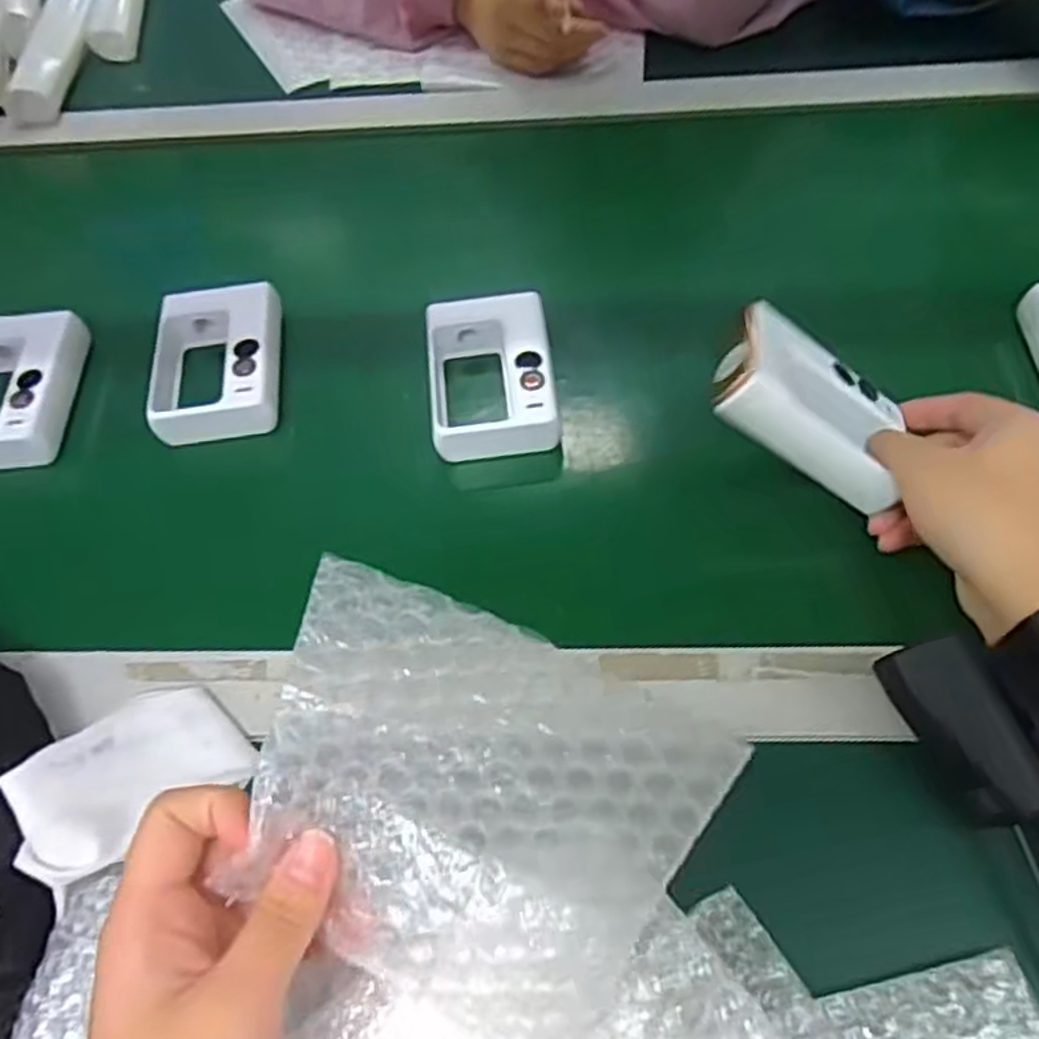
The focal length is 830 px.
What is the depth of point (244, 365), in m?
0.458
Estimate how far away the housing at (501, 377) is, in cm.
44.9
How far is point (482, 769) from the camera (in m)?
0.233
